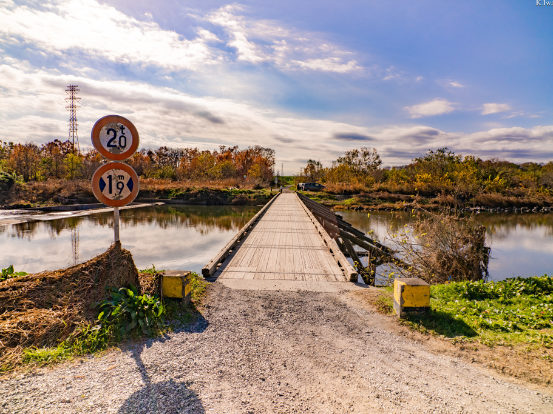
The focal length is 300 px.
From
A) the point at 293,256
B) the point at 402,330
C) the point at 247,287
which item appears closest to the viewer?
the point at 402,330

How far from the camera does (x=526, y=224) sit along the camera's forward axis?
2482cm

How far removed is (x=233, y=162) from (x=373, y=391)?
7383 centimetres

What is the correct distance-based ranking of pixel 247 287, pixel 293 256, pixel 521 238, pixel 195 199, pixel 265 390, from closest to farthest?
pixel 265 390
pixel 247 287
pixel 293 256
pixel 521 238
pixel 195 199

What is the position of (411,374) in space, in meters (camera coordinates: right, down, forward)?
(1.35, 1.70, 3.10)

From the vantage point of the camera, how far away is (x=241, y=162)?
236ft

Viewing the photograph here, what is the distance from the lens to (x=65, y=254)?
42.8ft

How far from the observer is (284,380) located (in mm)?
2969

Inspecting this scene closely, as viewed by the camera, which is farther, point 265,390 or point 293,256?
point 293,256

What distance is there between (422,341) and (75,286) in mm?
4531

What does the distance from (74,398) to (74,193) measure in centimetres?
3843

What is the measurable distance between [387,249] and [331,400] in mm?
8264

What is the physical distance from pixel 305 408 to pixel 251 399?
478 millimetres

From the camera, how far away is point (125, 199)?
4.06m

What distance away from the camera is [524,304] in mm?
4761

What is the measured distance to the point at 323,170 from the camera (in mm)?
66329

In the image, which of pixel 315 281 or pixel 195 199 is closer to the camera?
pixel 315 281

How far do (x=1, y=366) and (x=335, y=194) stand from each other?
40.2 m

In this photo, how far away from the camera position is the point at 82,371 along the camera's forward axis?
2985 mm

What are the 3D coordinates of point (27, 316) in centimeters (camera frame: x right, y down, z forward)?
(-299, 132, 352)

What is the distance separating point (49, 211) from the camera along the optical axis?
27.8 m

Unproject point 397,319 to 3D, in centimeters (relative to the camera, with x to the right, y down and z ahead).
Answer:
(173, 161, 439)
